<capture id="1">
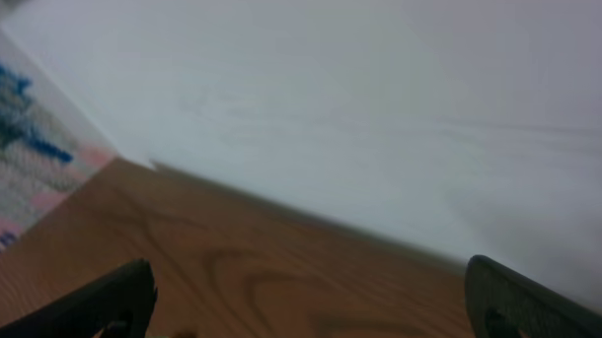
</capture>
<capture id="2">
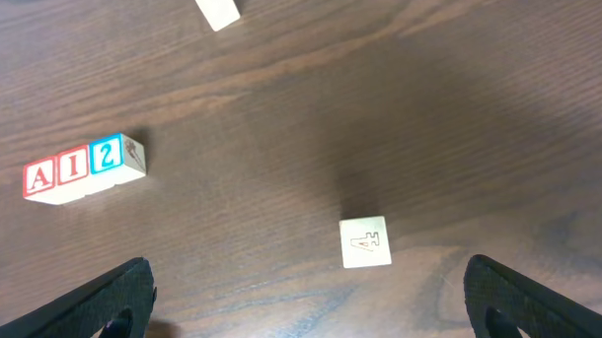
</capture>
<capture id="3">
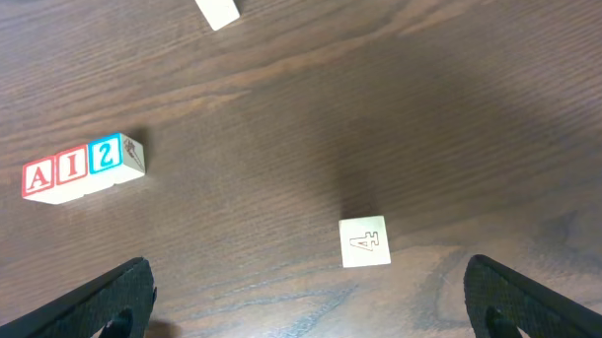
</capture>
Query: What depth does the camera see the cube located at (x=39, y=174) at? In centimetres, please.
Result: 26.3cm
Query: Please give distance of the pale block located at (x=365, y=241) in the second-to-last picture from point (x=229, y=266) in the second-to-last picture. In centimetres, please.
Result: 10.8cm
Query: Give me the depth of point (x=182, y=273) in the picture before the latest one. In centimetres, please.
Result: 25.0cm
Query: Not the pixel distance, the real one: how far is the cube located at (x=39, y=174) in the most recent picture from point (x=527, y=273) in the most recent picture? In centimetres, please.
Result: 37.4cm
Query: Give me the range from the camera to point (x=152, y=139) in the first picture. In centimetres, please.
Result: 65.5cm
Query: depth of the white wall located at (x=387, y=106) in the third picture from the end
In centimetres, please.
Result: 24.8cm
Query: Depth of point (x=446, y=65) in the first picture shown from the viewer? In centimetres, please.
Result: 19.6cm
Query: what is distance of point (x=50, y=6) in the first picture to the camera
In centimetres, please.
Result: 51.1cm
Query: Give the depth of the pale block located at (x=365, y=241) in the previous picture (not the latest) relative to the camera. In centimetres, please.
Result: 20.4cm
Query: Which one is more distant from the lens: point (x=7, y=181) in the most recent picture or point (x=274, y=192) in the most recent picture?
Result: point (x=7, y=181) in the most recent picture
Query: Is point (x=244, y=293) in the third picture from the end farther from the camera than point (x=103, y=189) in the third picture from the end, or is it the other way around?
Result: point (x=103, y=189) in the third picture from the end
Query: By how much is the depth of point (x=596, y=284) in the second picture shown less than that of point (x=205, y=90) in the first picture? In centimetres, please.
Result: 19.6cm
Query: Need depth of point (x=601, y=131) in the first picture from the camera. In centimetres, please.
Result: 17.2cm
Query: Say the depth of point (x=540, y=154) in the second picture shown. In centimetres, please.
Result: 23.0cm
